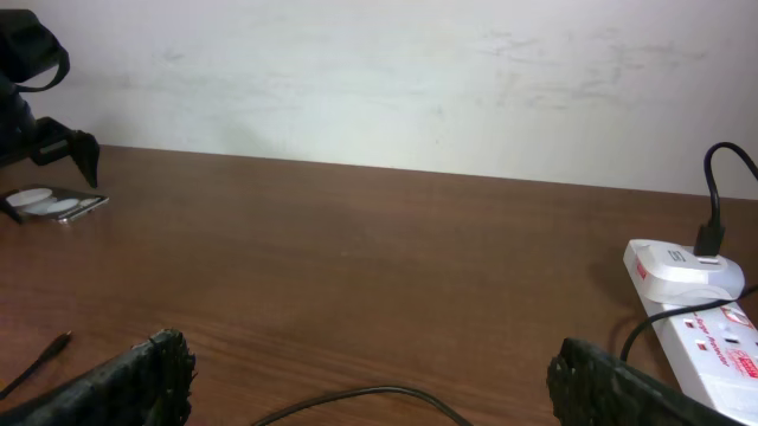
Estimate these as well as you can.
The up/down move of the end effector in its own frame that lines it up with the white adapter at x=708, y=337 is 13.1 cm down.
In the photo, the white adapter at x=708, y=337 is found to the right of the gripper.
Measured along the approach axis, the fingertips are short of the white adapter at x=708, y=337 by 14.8 cm.
